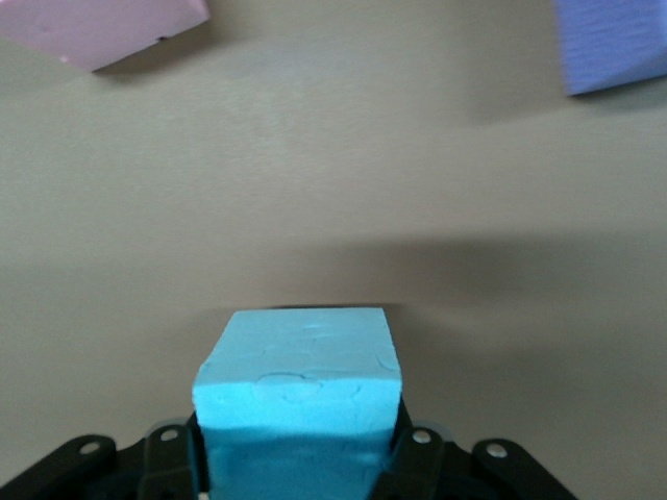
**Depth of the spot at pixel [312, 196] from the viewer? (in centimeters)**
19.3 centimeters or so.

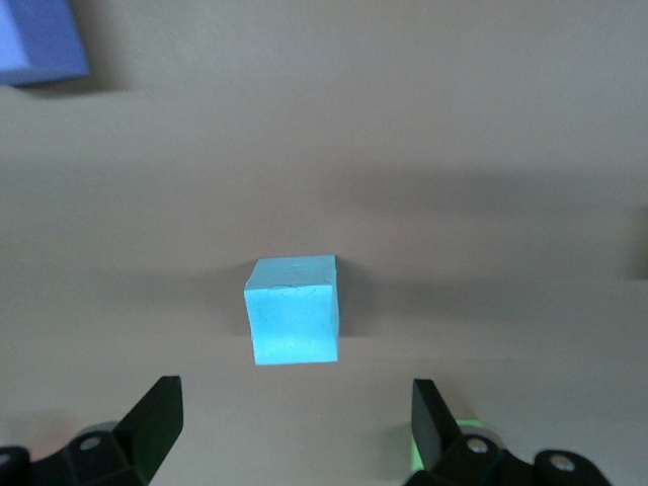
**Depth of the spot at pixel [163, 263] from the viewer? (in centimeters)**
32.4 centimeters or so.

